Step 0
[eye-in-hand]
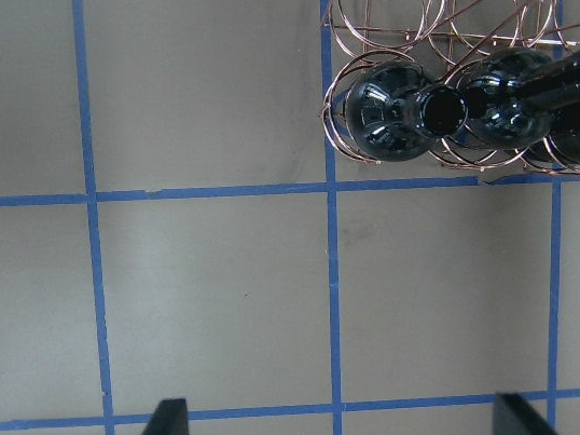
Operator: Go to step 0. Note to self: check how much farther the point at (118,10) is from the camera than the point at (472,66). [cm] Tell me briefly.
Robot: The point at (118,10) is 11.5 cm farther back.
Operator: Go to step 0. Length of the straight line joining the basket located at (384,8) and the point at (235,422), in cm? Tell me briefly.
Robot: 45.8 cm
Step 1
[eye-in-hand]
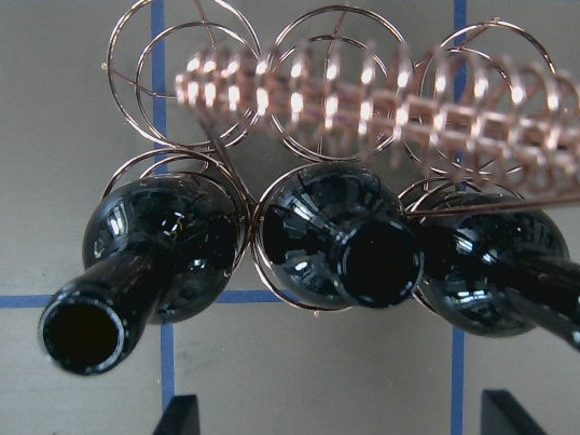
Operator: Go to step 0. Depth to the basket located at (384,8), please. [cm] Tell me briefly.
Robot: It's about 49.4 cm away.
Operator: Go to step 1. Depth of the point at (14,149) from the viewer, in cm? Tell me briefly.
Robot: Somewhere near 38.9 cm.
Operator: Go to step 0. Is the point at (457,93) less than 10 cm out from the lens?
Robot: No
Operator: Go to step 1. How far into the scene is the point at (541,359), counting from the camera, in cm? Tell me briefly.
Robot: The camera is 40.9 cm from the point at (541,359).
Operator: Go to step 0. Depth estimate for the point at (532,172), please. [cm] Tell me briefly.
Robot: I'd say 49.0 cm.
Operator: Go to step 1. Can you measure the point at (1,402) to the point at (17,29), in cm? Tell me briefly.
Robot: About 29.3 cm, straight-line.
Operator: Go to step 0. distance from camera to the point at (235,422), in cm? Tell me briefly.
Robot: That's 53.8 cm.
